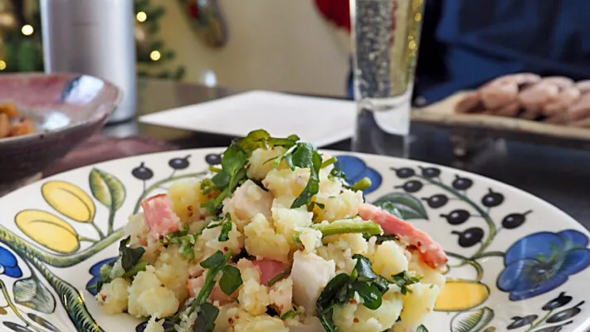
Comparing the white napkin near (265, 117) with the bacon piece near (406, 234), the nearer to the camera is the bacon piece.
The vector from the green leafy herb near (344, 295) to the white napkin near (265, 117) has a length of 41.1 centimetres.
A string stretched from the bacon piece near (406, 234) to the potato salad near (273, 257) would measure 5.9 centimetres.
